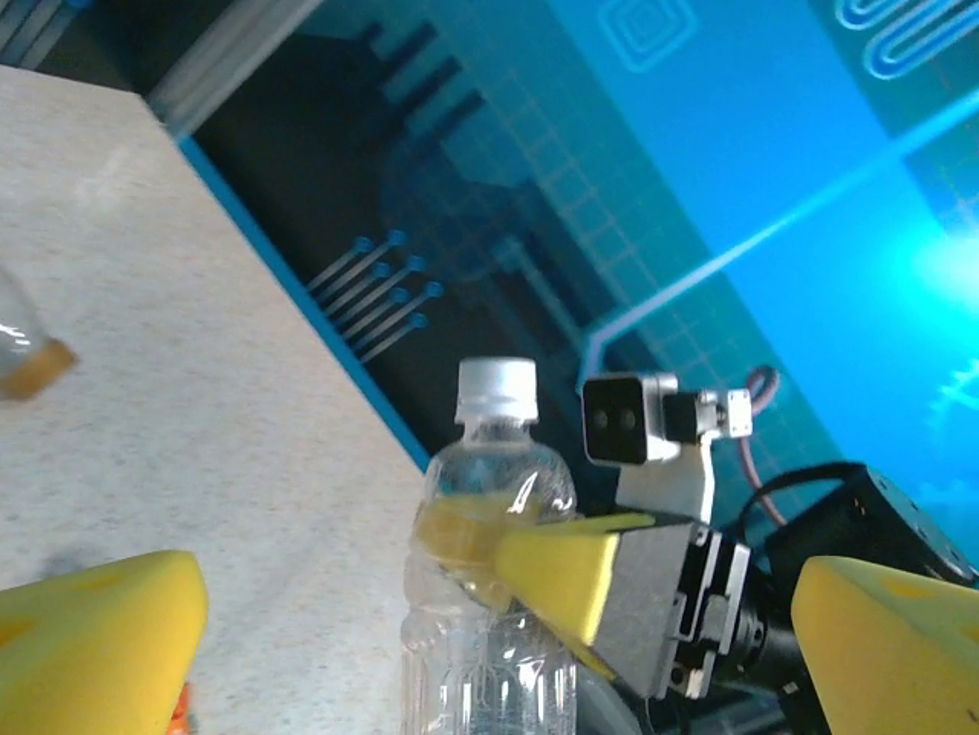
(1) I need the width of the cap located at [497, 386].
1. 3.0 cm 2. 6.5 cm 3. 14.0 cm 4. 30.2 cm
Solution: 1
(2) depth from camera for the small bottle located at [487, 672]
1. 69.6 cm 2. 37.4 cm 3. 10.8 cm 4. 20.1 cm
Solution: 4
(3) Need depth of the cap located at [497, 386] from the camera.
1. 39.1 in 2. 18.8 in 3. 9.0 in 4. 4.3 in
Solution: 3
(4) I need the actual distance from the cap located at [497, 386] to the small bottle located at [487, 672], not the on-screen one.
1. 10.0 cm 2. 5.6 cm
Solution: 1
